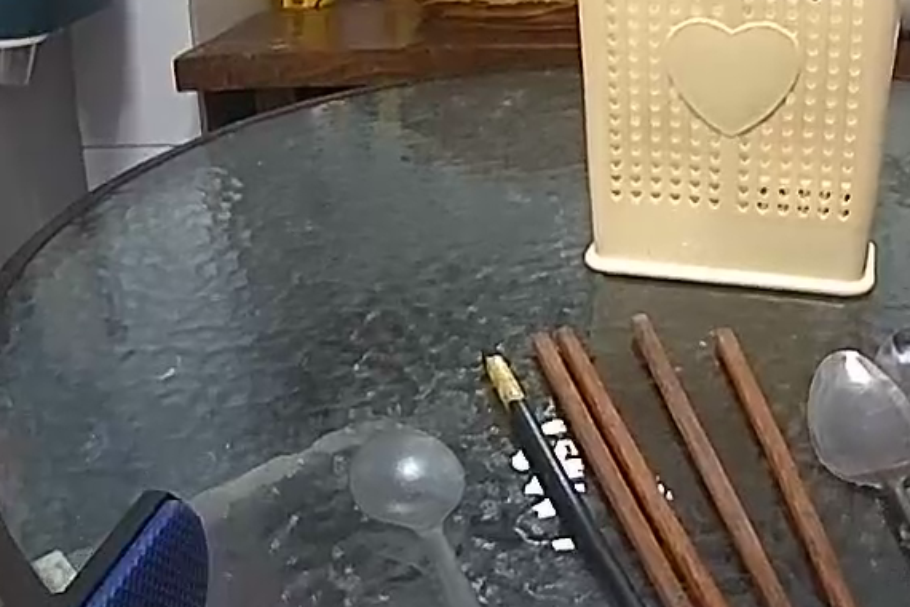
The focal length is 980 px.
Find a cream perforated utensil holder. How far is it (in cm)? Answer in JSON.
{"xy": [731, 48], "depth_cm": 39.9}
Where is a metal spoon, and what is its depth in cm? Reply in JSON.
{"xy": [864, 430], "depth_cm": 30.4}
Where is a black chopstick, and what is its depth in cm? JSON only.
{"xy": [564, 494], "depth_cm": 29.6}
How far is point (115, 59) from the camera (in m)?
1.018
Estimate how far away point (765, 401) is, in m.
0.336
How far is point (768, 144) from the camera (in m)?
0.413
